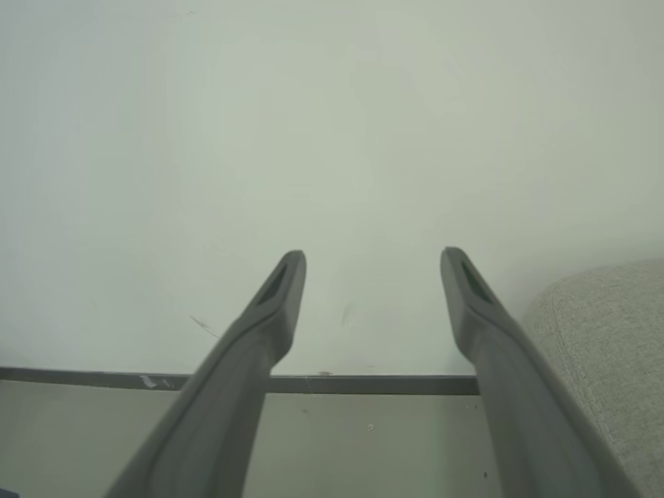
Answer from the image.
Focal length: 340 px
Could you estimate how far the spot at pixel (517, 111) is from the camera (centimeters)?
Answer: approx. 30.8 cm
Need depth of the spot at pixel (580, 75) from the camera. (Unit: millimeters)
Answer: approx. 280 mm
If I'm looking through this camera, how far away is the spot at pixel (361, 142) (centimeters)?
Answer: approx. 35.8 cm
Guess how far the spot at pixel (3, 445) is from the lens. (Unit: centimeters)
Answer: approx. 68.7 cm
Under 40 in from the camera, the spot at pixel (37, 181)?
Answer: yep
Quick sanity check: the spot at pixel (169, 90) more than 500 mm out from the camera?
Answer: nope
